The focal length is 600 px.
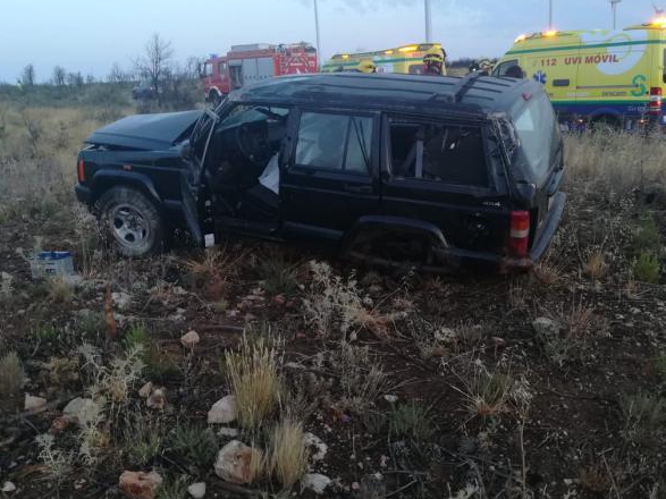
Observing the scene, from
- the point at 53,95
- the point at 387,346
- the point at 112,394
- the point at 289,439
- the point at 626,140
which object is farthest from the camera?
the point at 53,95

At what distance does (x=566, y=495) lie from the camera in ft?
9.31

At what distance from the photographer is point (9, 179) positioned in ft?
30.9

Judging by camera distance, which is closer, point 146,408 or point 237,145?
point 146,408

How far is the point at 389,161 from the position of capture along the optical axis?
185 inches

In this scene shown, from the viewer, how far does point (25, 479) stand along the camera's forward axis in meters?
3.06

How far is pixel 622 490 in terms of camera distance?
9.45 ft

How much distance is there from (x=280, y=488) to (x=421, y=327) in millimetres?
1901

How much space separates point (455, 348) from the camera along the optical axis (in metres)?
4.23

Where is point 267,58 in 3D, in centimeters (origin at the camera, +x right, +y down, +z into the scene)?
(-322, -937, 2922)

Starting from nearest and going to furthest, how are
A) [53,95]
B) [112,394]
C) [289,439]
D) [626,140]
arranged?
1. [289,439]
2. [112,394]
3. [626,140]
4. [53,95]

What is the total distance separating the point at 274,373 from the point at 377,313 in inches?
50.9

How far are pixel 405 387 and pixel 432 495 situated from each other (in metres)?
0.92

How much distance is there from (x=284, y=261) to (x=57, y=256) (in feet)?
6.84

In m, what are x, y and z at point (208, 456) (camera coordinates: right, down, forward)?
(-0.65, 1.07, 3.15)

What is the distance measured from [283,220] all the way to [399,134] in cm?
131

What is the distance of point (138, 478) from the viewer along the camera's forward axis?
2.95 meters

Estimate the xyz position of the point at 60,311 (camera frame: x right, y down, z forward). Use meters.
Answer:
(-2.17, 0.49, 4.84)

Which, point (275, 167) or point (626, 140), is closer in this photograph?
point (275, 167)

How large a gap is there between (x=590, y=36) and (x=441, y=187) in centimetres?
1172

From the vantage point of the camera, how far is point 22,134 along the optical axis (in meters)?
16.1

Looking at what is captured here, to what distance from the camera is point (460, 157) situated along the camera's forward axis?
14.7ft

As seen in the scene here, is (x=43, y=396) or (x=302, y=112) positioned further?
(x=302, y=112)
